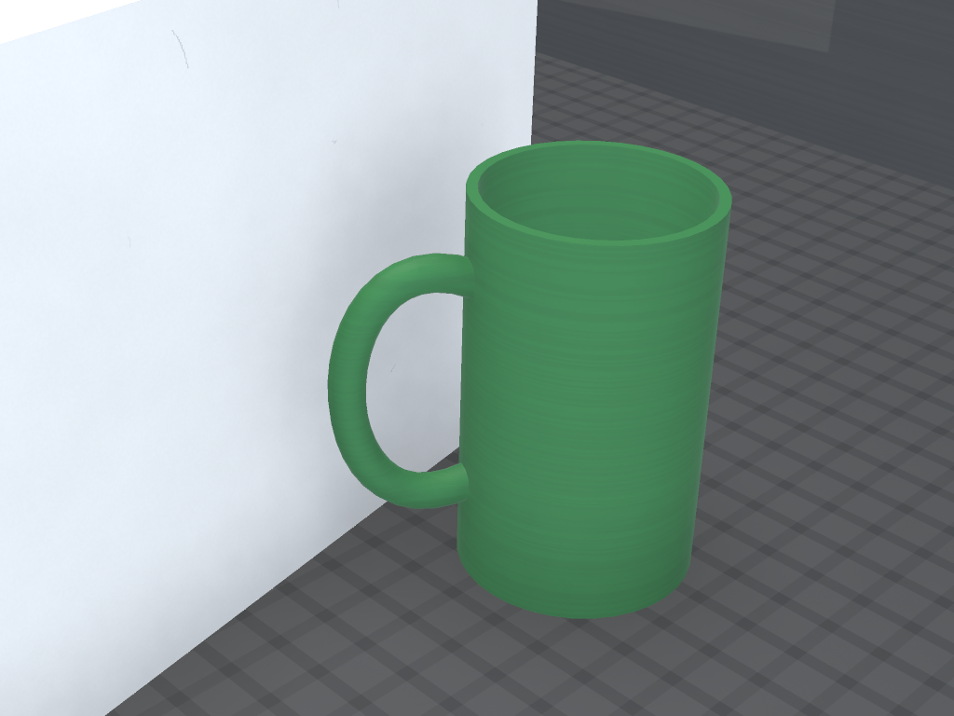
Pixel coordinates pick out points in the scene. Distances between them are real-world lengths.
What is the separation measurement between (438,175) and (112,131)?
128 millimetres

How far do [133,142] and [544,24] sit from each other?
593mm

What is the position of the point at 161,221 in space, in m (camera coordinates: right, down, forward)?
(-0.070, -0.030, 0.347)

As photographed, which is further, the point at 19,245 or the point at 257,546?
the point at 257,546

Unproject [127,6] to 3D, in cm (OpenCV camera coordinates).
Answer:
(-7.1, -7.1, 32.0)

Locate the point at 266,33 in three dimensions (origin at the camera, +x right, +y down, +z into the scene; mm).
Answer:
(-48, -74, 358)

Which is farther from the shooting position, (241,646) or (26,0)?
(26,0)

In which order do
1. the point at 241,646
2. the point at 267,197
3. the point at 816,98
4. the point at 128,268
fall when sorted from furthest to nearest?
the point at 816,98 > the point at 241,646 > the point at 267,197 > the point at 128,268

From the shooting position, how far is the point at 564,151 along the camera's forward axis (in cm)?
42.3

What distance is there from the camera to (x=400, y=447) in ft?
1.520

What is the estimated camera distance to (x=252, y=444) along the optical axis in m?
0.401

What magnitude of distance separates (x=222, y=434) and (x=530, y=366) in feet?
0.256

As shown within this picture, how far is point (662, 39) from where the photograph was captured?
840 millimetres

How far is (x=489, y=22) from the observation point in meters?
0.435

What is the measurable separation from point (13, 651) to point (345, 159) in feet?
0.469

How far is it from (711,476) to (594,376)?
11.2 centimetres

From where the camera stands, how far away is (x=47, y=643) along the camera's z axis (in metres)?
0.358

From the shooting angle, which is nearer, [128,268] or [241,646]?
[128,268]

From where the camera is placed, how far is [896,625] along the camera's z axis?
0.422 meters

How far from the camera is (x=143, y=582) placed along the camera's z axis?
0.380 meters

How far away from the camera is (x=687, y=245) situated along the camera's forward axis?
0.374 metres

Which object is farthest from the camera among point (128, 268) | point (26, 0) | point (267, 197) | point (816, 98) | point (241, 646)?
point (816, 98)

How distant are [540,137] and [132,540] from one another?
400 mm
